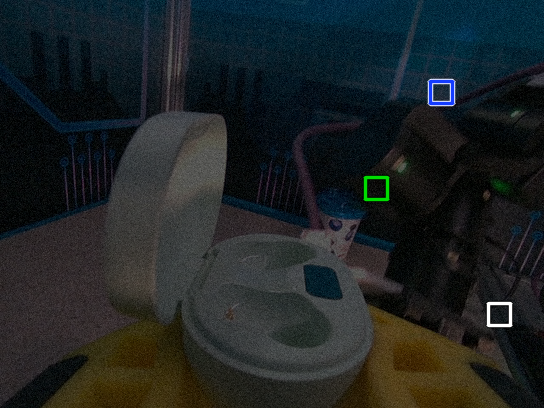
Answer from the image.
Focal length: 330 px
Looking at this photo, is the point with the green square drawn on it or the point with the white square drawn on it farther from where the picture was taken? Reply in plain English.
Comparing the point with the green square drawn on it with the point with the white square drawn on it, the object at greater depth is the point with the white square drawn on it.

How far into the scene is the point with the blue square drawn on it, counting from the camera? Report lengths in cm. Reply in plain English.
The point with the blue square drawn on it lies at roughly 61.8 cm from the camera.

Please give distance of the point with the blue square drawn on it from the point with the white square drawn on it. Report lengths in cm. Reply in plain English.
The Euclidean distance from the point with the blue square drawn on it to the point with the white square drawn on it measures 39.9 cm.

